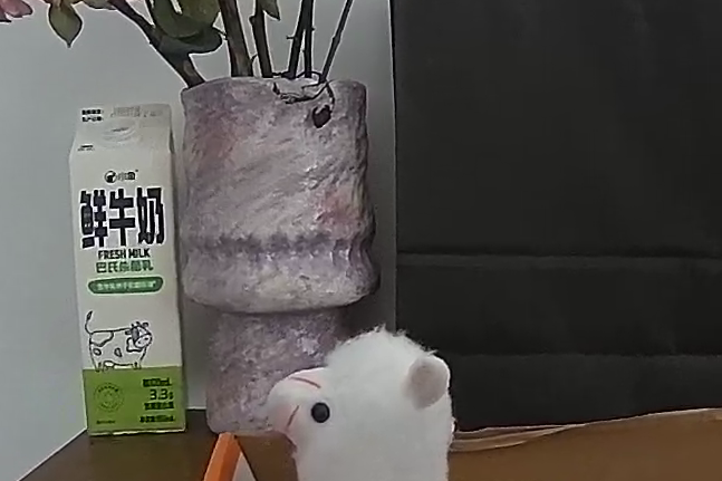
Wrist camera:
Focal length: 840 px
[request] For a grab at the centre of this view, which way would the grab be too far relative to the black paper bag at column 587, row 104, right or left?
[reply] Left.
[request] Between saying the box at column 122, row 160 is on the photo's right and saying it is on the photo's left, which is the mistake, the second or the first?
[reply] The first.
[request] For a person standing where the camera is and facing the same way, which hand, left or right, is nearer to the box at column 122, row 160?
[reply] Left.
